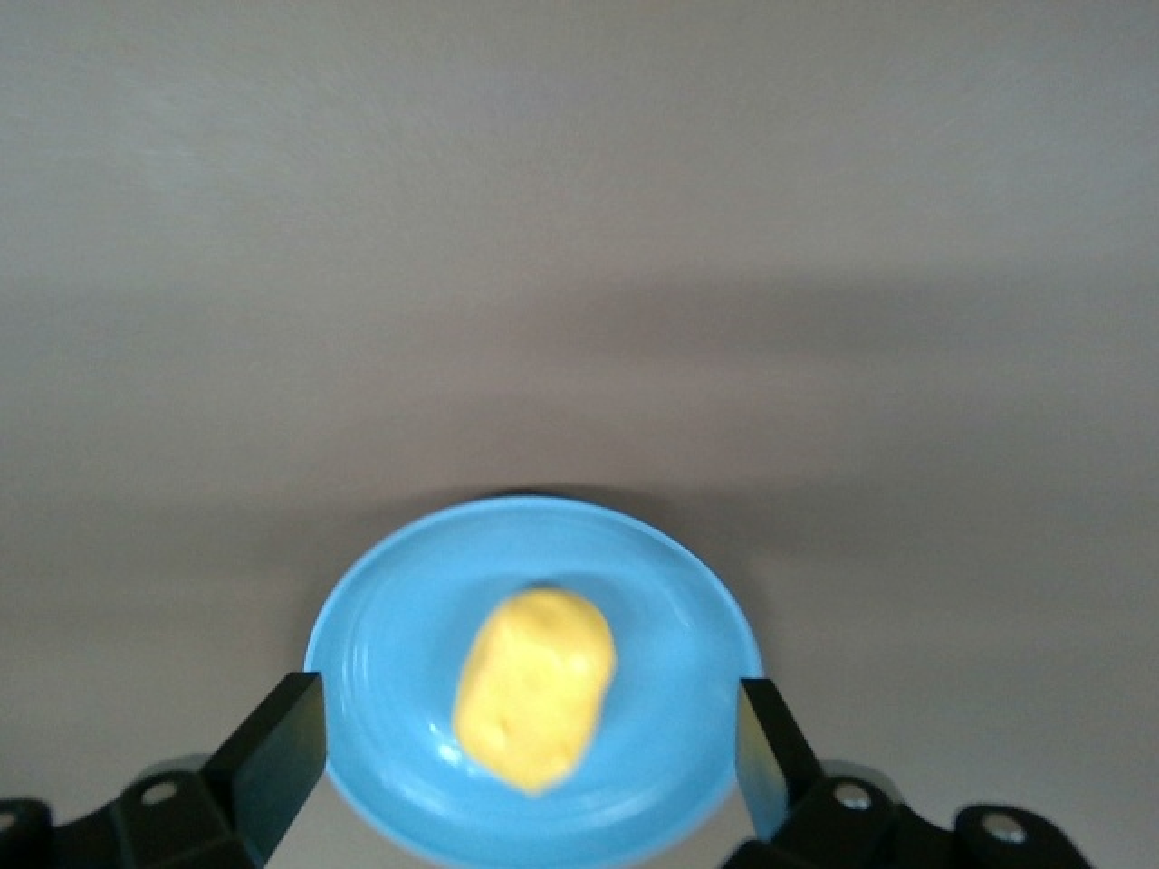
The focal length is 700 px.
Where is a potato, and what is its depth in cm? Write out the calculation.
Pixel: (535, 688)
Edges: (503, 778), (565, 591)
Apparent size = sqrt((565 - 503)^2 + (778 - 591)^2) = 197 px
Actual size: about 8.0 cm
Distance = focal length * actual size / apparent size = 700 * 8.0 / 197 = 28.4 cm
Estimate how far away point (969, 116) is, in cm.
24.6
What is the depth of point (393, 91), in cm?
24.1
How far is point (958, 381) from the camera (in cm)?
27.5
